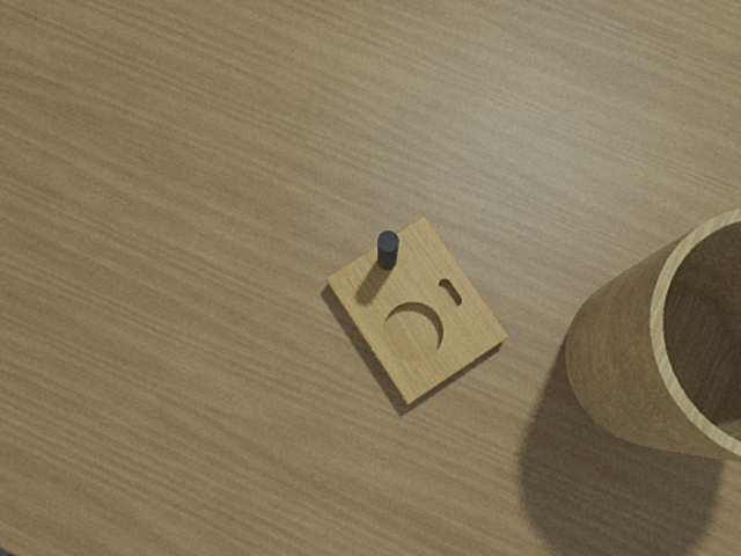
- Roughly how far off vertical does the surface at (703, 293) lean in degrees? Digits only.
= 2
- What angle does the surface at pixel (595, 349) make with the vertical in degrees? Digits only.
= 1
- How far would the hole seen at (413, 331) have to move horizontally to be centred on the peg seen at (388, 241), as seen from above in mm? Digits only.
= 43
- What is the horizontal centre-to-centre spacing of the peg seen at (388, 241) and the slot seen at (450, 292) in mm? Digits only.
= 40
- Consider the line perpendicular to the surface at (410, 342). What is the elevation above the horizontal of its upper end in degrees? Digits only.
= 90
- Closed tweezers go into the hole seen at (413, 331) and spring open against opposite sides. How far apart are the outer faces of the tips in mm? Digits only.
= 34
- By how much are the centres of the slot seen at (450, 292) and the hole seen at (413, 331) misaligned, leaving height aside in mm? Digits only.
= 30
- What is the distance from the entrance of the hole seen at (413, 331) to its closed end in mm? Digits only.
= 9
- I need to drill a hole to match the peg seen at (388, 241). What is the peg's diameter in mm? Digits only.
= 11
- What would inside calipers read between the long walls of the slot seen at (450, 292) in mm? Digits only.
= 7
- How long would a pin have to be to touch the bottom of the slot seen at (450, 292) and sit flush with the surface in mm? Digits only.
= 8
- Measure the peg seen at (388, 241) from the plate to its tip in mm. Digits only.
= 47
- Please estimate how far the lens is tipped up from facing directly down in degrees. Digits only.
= 11
